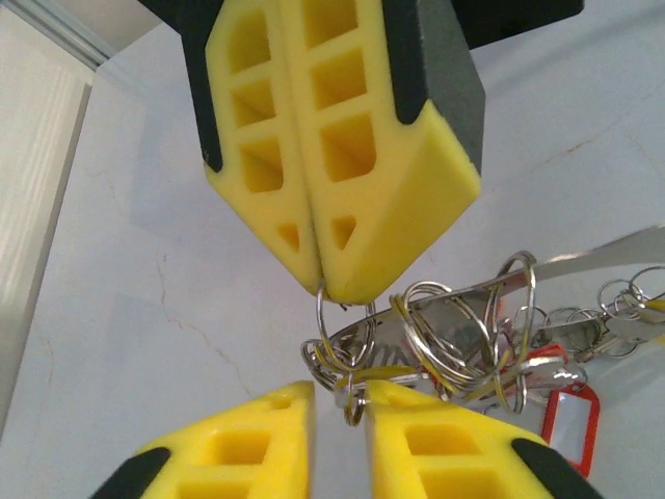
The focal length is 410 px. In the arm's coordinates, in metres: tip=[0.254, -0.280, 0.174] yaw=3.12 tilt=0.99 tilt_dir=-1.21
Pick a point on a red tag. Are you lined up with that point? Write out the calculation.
Red tag: pixel (574, 405)
Spot straight below the gripper: (486, 422)
Offset right in the image ≈ 0.042 m
Offset up in the image ≈ 0.006 m
Image right, in the arm's axes = (cos(yaw), sin(yaw)) = (cos(3.12), sin(3.12)) = (-1.000, 0.022)
Image up, in the arm's axes = (-sin(yaw), cos(yaw)) = (-0.022, -1.000)
Move = offset right × image right + offset up × image up = 0.042 × (-1.000, 0.022) + 0.006 × (-0.022, -1.000) = (-0.042, -0.005) m
New position = tip + move = (0.254, -0.280) + (-0.042, -0.005) = (0.212, -0.285) m
Length of the move = √((-0.042)² + (-0.005)²) = 0.042 m
Lined up (within 0.02 m)? 0.042 ≥ 0.02, so no
